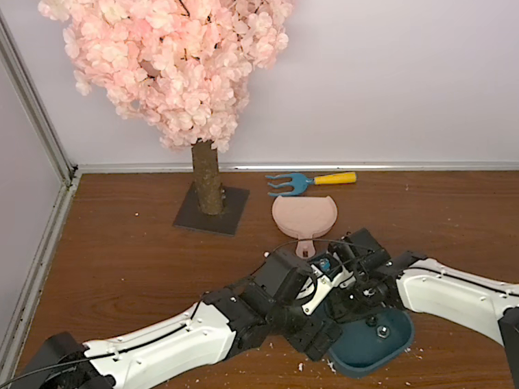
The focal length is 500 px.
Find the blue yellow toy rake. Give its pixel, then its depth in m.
(295, 185), 1.193 m
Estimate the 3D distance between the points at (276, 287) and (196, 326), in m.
0.129
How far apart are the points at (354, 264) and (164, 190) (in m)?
0.598
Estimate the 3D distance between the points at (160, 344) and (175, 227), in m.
0.623
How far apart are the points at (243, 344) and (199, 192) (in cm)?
53.3
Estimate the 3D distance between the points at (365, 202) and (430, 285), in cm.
52.8
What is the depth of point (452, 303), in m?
0.601
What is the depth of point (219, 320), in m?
0.598
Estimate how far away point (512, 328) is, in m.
0.494
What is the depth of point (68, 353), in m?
0.469
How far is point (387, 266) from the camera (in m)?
0.707
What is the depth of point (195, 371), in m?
0.581
